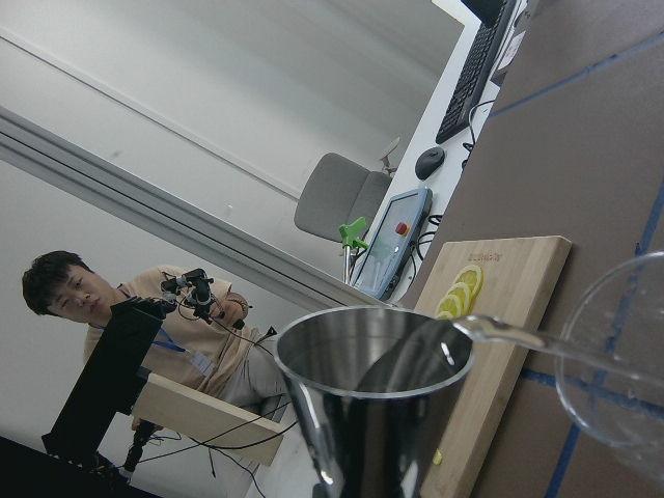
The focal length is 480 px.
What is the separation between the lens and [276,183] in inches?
106.17

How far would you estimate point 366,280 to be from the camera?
122.8cm

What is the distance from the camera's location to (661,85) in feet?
1.571

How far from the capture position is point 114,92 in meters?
2.496

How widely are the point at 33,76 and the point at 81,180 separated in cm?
226.7

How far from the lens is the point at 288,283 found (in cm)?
70.3

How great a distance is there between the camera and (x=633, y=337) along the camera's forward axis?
0.168 meters

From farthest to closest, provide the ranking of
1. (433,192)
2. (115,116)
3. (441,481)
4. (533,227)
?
1. (115,116)
2. (433,192)
3. (533,227)
4. (441,481)

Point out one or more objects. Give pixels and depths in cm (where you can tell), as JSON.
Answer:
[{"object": "stream", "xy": [520, 337]}, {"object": "person", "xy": [234, 348], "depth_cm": 174.5}, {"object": "glass", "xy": [621, 364]}]

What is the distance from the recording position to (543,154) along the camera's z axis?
2.027ft

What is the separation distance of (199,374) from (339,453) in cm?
162.2

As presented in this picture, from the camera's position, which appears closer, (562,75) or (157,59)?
(562,75)

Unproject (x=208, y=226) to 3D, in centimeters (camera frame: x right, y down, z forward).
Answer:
(-17.4, -3.5, 67.5)

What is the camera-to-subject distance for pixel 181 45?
261.4 cm

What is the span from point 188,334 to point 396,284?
95.6cm

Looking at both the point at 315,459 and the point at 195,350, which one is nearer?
the point at 315,459

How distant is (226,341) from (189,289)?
48.2 cm

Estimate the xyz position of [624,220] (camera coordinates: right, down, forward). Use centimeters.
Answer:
(26.7, -2.9, 44.2)
